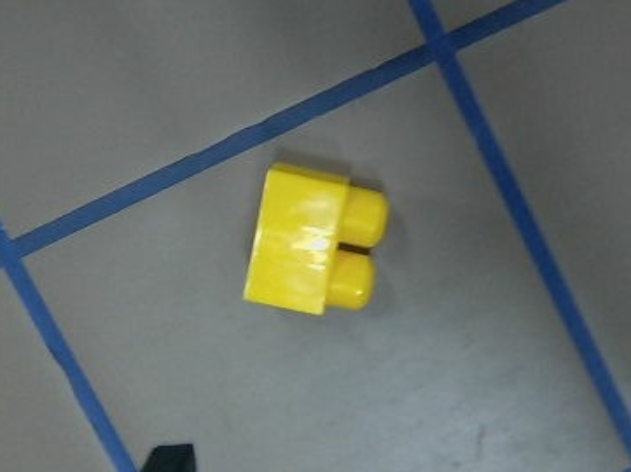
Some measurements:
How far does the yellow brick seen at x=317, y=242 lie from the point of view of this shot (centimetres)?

40.1

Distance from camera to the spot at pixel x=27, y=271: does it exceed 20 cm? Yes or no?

Yes.

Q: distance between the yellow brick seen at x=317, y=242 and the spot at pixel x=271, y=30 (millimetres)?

107

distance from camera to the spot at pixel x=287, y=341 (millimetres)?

444

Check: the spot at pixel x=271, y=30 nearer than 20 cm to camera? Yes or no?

No.

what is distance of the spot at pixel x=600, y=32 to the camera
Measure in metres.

0.385

